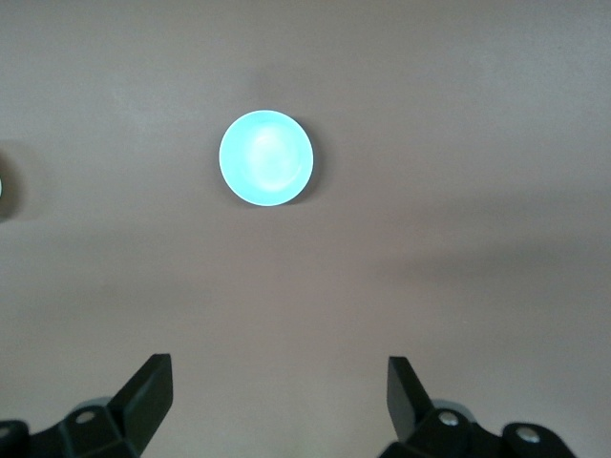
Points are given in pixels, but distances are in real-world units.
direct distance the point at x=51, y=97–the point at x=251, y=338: 44.7 cm
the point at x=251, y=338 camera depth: 57.2 cm
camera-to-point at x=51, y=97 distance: 50.7 cm
